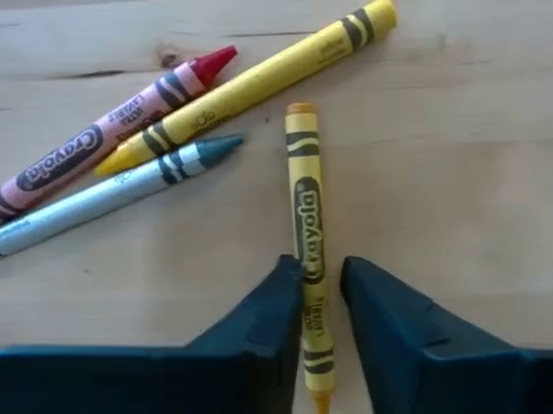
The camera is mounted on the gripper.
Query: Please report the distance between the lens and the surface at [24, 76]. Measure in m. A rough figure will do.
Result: About 0.11 m
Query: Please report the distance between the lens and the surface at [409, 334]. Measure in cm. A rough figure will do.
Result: About 6 cm
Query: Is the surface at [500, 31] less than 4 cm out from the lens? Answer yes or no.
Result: No
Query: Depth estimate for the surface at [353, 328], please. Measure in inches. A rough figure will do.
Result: About 4 in
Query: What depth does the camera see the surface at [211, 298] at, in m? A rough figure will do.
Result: About 0.11 m
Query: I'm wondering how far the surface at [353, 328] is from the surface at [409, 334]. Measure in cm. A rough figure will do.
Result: About 4 cm
